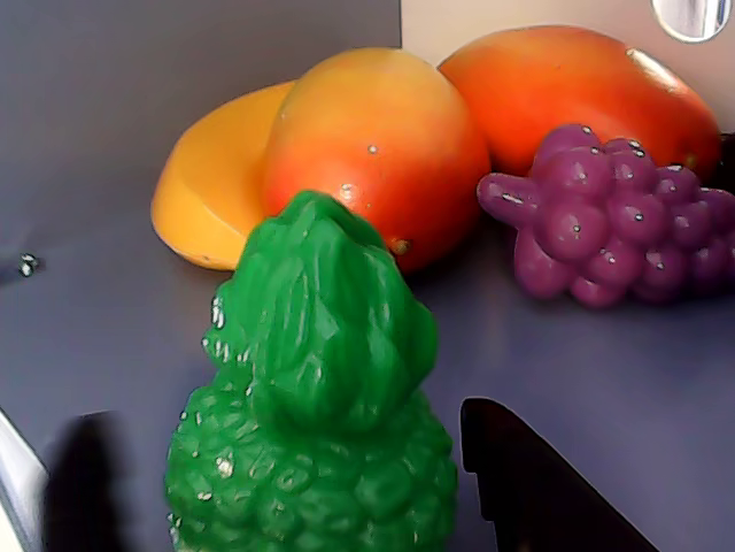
<question>Find the distance between the spot at <271, 324> and the camera.</question>
<answer>It's roughly 3.3 inches from the lens.</answer>
<question>What's the depth to the spot at <354, 383>?</question>
<answer>Estimated at 3.3 inches.</answer>
<question>Now find how far the spot at <679, 251> is from the spot at <354, 383>.</question>
<answer>About 5.2 inches apart.</answer>
<question>How far from the camera would you say the spot at <679, 251> is?</question>
<answer>I'd estimate 7.5 inches.</answer>
